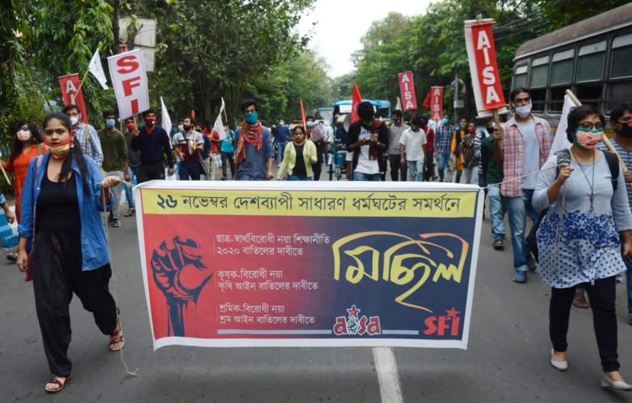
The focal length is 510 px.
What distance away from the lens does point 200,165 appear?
9.52 meters

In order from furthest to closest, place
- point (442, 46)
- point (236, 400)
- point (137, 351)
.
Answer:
1. point (442, 46)
2. point (137, 351)
3. point (236, 400)

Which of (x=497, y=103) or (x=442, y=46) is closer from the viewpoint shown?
(x=497, y=103)

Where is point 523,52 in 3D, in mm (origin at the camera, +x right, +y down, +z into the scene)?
(4542, -3256, 11289)

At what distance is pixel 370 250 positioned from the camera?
323 centimetres

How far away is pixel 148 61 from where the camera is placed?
1048cm

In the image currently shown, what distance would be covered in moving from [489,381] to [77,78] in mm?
6971

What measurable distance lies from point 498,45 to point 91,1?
21.0 m

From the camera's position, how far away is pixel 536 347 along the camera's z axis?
3902 millimetres

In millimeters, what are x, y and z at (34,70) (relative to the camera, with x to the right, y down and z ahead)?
(-7712, -3590, 14086)

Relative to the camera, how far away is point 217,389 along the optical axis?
10.8 ft

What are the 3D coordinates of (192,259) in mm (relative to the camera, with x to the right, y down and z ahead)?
(-784, 371, 3277)

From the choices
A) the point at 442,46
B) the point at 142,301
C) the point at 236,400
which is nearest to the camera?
the point at 236,400

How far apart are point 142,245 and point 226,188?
66cm

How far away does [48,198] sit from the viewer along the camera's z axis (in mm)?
3318

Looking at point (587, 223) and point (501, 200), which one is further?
point (501, 200)

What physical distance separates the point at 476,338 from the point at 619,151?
1.92 metres

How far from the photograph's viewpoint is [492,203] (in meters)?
6.73

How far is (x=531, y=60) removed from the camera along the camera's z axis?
35.4 ft

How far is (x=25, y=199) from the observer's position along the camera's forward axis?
3.36 meters

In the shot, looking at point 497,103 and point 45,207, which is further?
point 497,103

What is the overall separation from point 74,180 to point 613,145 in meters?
4.22

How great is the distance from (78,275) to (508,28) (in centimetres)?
2032
